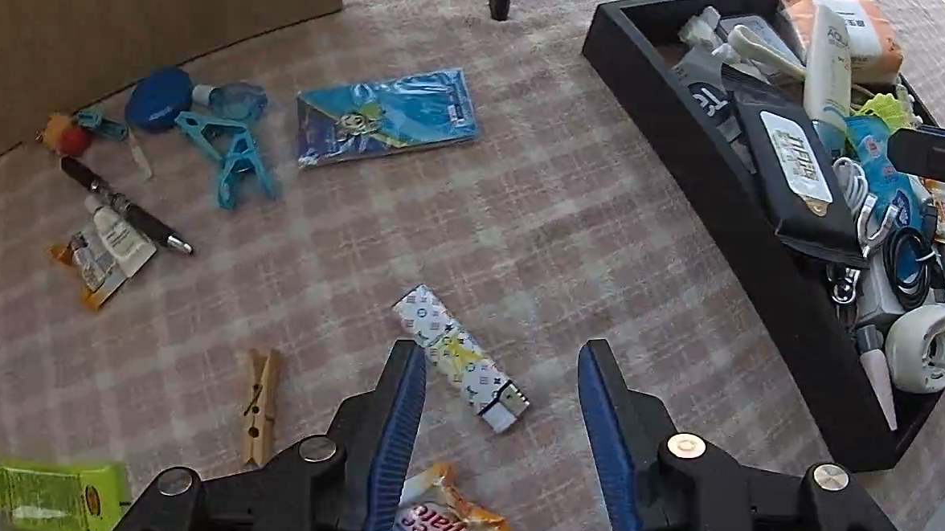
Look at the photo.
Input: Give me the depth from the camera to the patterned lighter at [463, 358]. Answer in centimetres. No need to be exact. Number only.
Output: 23
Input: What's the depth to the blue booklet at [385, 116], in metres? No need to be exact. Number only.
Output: 0.29
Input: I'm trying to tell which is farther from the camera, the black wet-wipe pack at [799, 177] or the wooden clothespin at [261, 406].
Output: black wet-wipe pack
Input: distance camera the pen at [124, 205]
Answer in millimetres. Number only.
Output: 230
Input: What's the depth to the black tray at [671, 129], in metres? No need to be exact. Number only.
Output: 0.30
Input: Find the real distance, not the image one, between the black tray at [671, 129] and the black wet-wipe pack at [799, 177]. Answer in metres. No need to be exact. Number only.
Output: 0.09
